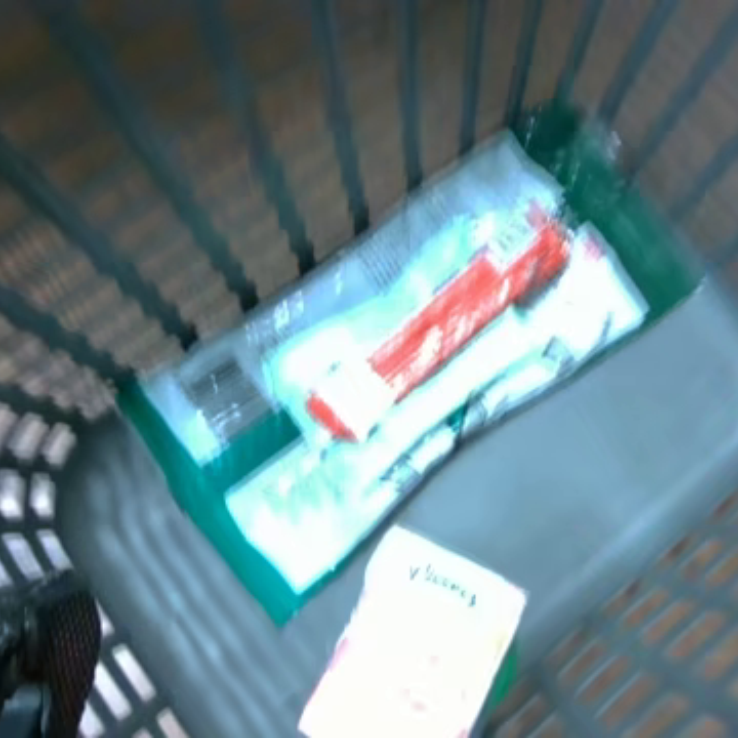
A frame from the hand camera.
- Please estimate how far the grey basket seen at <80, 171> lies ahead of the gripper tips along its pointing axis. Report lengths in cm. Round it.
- 14 centimetres
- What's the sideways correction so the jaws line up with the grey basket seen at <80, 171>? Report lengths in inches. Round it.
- 4 inches left
